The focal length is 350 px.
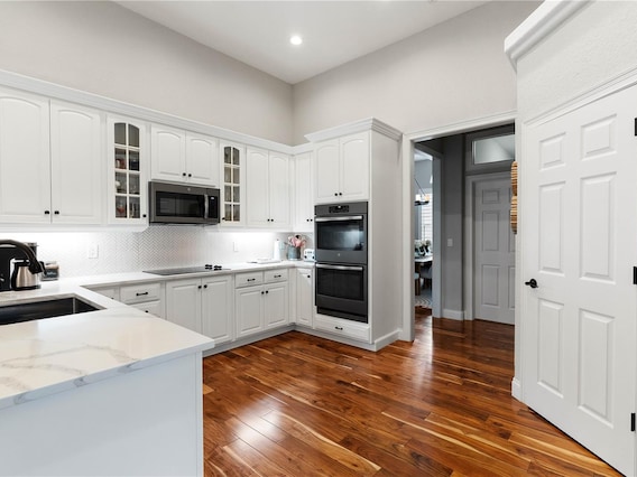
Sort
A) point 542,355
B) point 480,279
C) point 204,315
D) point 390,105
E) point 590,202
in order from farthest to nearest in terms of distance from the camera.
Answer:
point 480,279 > point 390,105 > point 204,315 > point 542,355 > point 590,202

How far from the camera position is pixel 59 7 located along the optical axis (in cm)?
307

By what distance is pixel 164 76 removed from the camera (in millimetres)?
3780

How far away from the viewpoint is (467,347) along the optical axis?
12.5 feet

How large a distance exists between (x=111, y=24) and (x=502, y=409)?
4.72 m

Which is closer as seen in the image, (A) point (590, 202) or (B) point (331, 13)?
(A) point (590, 202)

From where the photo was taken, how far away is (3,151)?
2.55 m

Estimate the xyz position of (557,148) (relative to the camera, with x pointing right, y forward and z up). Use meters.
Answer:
(1.53, 2.23, 0.58)

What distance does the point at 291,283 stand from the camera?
4.36 m

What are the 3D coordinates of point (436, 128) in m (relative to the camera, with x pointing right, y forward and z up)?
(1.26, 3.72, 1.18)

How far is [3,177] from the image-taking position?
2558mm

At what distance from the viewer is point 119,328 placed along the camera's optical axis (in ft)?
4.46

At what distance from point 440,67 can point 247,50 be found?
89.2 inches

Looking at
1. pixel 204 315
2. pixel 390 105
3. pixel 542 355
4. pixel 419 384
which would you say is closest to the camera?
pixel 542 355

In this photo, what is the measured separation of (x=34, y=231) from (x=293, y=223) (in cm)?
271

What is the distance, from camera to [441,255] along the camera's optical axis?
5.13 m

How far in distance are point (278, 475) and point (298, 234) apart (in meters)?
3.42

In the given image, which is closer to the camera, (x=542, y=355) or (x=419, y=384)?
(x=542, y=355)

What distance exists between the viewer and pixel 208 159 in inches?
148

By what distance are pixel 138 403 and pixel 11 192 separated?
2443 mm

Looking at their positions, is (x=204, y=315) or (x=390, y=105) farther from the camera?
(x=390, y=105)

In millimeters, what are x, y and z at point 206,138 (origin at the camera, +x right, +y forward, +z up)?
(-1193, 3764, 1075)

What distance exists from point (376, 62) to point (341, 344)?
339 cm
